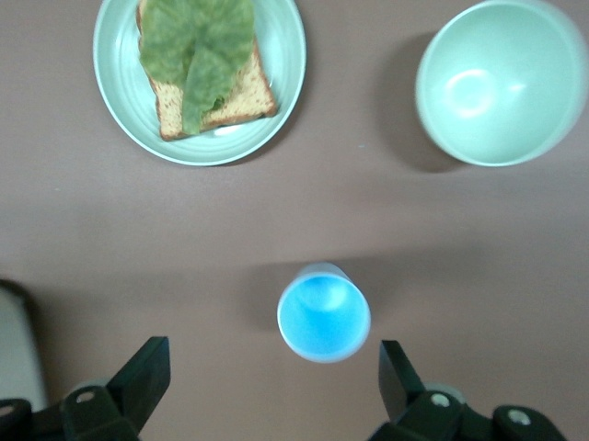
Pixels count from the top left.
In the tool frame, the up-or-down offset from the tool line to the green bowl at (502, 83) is 0.181 m up.
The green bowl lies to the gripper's right.
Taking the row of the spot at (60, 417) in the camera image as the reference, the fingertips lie above it.
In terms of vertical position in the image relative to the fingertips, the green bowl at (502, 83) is further up.
